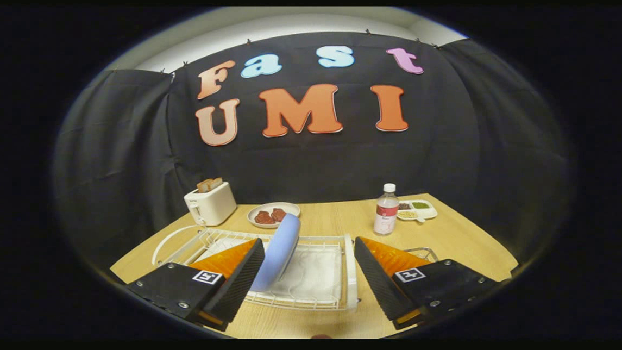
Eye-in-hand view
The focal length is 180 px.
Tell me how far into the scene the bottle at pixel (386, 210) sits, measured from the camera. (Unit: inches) 16.2
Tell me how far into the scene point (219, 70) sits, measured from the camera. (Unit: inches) 26.7
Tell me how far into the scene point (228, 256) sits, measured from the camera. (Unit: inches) 3.9
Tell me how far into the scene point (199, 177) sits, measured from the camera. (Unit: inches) 32.6
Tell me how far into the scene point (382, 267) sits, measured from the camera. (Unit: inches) 3.4
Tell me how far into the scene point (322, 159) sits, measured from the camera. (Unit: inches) 29.0
